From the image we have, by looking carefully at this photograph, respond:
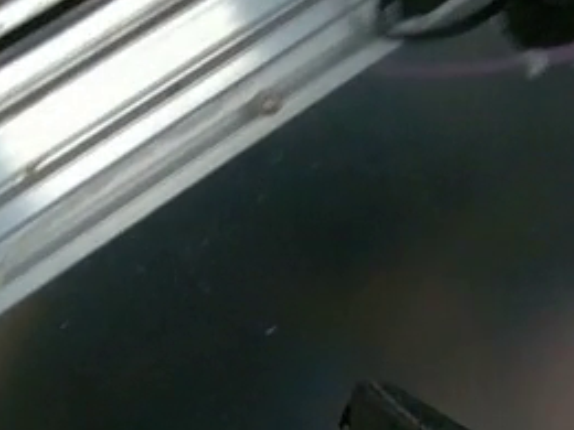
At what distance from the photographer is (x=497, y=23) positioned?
18.57 inches

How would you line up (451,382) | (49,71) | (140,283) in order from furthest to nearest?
(451,382), (140,283), (49,71)

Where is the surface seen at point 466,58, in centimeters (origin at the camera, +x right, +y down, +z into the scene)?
(8.8, -7.8, 46.7)

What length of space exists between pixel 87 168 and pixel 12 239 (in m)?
0.04

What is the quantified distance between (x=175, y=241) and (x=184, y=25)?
3.71 inches

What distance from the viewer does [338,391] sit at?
1.550 ft

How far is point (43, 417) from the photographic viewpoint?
1.225 feet

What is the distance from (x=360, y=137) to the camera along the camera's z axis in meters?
0.44

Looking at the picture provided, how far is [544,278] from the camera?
543 millimetres

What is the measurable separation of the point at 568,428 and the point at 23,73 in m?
0.44

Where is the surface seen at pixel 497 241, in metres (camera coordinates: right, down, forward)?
(0.117, 0.016, 0.513)

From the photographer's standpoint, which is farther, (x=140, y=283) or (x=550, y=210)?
(x=550, y=210)

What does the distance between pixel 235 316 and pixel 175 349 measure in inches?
1.37

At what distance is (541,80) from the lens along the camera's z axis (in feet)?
1.65

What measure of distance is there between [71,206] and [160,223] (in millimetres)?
44

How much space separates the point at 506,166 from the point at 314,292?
0.14m

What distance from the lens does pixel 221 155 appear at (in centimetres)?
39.6

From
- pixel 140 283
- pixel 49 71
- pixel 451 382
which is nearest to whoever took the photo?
pixel 49 71

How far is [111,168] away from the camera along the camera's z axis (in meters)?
0.37

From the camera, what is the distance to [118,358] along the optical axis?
38.9cm

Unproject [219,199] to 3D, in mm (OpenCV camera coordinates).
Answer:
(-32, -7, 401)
